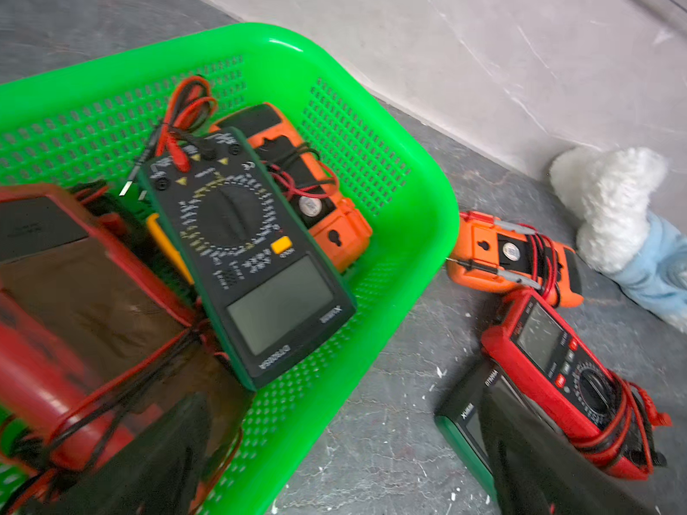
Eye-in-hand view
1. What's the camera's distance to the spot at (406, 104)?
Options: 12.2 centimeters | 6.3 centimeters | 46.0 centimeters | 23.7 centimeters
46.0 centimeters
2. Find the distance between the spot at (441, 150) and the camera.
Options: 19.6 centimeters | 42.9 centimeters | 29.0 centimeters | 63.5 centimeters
42.9 centimeters
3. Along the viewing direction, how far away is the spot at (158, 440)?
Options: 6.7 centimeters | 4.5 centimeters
6.7 centimeters
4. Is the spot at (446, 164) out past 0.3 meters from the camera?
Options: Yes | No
Yes
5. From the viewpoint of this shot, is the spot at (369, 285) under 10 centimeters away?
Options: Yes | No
No
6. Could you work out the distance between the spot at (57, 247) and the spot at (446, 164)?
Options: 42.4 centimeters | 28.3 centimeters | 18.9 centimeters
42.4 centimeters
